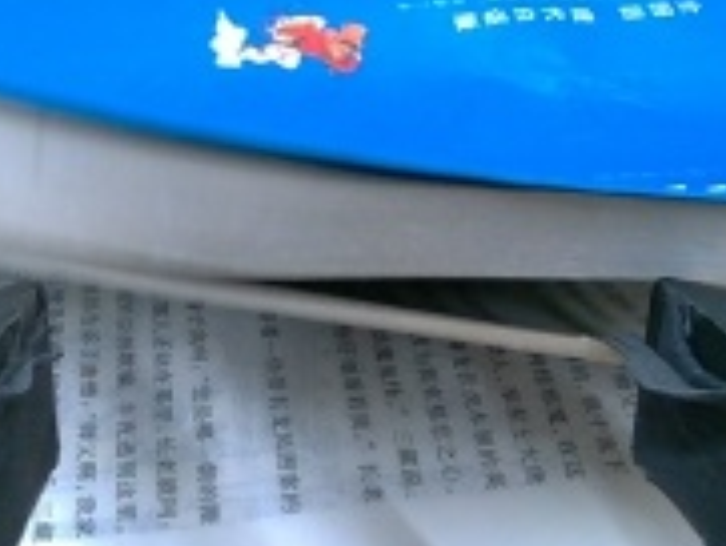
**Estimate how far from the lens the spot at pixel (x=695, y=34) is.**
19.7 cm

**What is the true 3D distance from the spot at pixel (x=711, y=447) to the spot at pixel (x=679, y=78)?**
12.3 cm

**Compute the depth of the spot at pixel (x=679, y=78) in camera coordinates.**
18.8 cm

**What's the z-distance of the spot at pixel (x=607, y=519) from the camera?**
14.8 cm

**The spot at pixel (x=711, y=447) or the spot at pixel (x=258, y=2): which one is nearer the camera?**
The spot at pixel (x=711, y=447)

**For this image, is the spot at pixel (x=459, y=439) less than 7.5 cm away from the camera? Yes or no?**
No

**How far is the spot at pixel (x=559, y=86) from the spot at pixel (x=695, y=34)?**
3.6 cm

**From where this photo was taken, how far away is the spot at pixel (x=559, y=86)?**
18.6 cm

